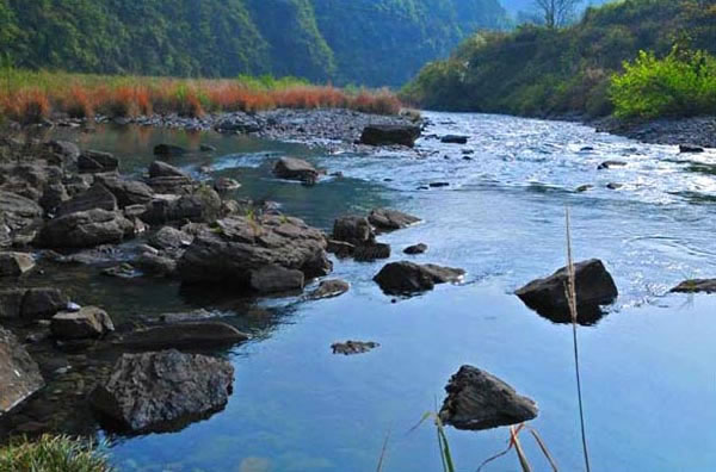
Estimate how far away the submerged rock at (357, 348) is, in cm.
637.5
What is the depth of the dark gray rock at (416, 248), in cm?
968.8
